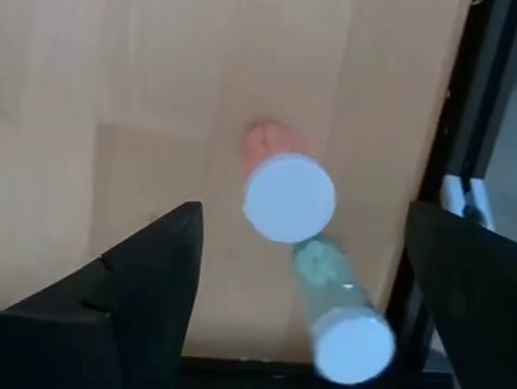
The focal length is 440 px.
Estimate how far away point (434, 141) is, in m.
0.196
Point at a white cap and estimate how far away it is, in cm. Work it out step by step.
Pixel: (289, 210)
Edge pixels: (245, 197), (334, 197)
Size in the image = 334 − 245 = 89 px
True size ≈ 2.6 cm
Distance = focal length × true size ÷ size in the image = 440 × 2.6 ÷ 89 = 12.9 cm
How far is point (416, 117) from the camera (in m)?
0.191
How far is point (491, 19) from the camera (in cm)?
17.6
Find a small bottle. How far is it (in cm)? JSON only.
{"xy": [349, 329], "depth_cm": 14.3}
